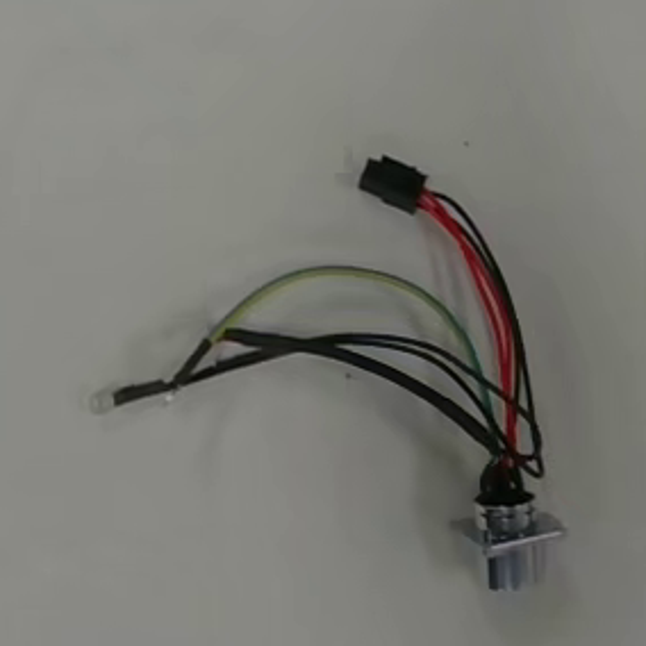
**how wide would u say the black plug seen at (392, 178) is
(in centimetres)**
1.7

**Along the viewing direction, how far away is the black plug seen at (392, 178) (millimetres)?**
348

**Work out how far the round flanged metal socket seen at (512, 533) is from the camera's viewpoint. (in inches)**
11.8

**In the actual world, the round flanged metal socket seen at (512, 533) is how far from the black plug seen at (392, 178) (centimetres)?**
14.2

